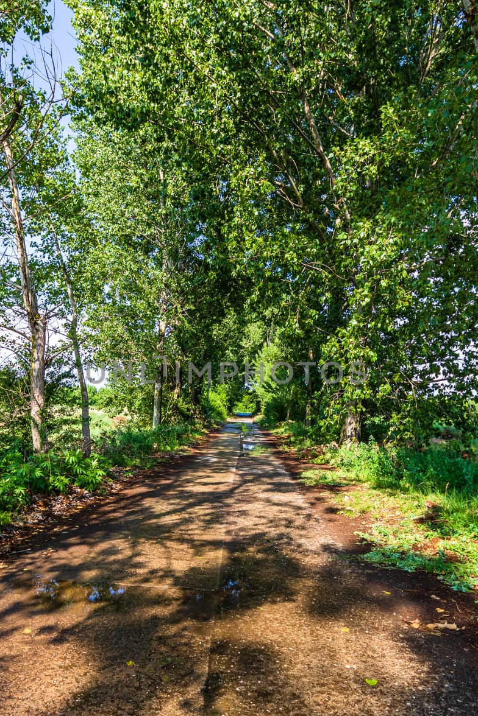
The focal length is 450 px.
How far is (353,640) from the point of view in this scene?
12.3 ft

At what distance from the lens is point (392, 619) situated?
4.16m

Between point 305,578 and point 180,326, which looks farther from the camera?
point 180,326

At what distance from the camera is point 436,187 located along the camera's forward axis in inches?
273

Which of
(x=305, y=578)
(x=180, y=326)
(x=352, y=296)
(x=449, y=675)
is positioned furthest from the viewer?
(x=180, y=326)

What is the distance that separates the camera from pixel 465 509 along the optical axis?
680 centimetres

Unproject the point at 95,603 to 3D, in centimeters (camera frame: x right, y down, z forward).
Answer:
(-140, 239, 425)

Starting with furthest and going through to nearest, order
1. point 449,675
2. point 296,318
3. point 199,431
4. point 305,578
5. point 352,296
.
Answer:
point 199,431
point 296,318
point 352,296
point 305,578
point 449,675

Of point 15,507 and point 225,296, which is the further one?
point 225,296

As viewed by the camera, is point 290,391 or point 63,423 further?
point 290,391

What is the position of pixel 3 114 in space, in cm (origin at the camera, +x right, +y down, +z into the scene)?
(-421, -433, 800)

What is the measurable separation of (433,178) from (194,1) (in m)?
7.38

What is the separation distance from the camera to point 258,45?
1052 centimetres

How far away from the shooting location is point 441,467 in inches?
365

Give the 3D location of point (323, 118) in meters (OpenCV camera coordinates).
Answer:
(2.42, -6.92, 13.28)

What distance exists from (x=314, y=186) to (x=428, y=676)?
12.1 m

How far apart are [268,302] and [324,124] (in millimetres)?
5568

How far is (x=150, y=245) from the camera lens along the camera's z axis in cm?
1835

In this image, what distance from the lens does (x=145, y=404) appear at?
18.7 m

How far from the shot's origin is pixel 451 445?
12.1 meters

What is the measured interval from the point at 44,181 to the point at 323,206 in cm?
754

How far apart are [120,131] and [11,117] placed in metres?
8.50

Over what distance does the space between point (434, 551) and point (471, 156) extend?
5.07 metres
